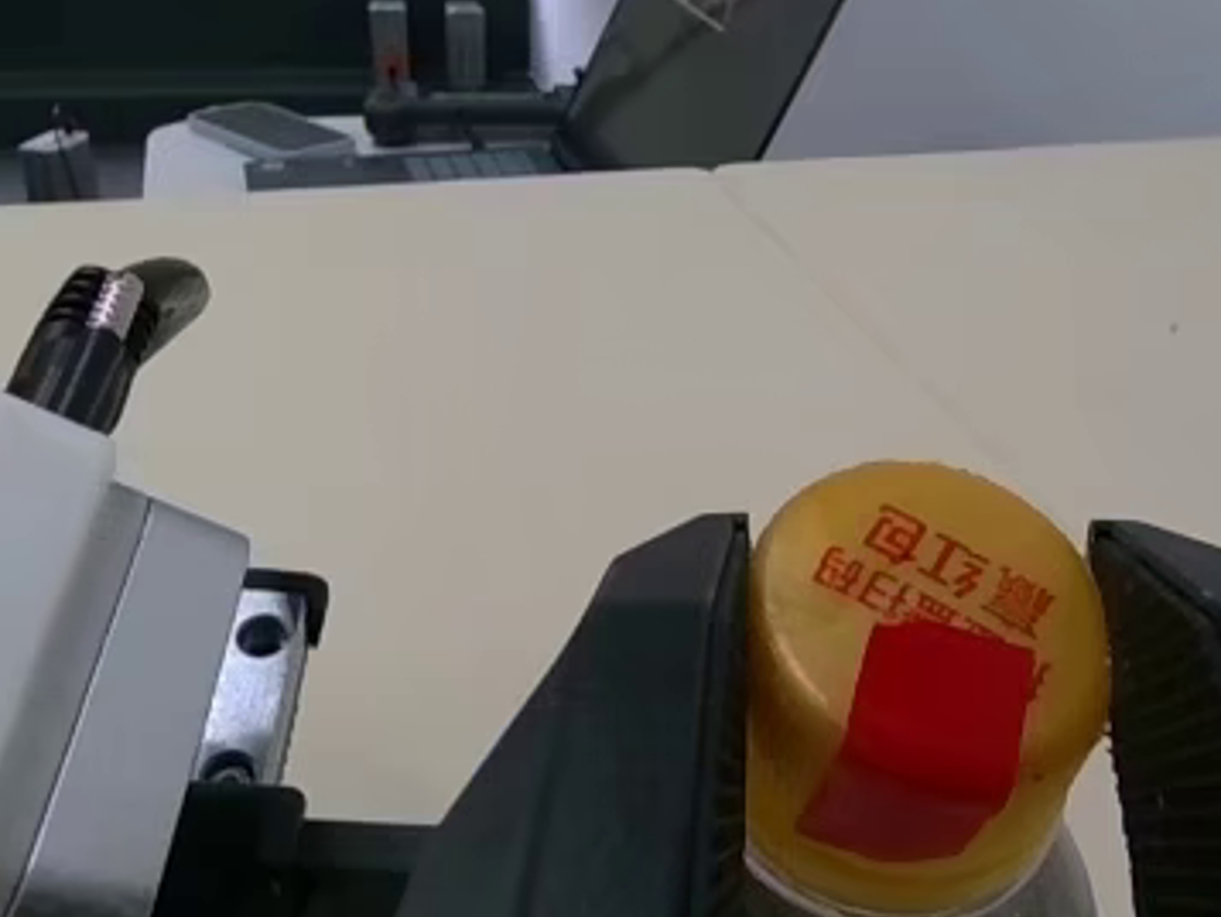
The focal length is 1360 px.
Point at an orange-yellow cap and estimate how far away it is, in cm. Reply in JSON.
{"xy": [925, 621], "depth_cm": 8.8}
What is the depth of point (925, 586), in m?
0.090
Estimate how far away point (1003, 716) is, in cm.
8.5
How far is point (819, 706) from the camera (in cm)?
8.4
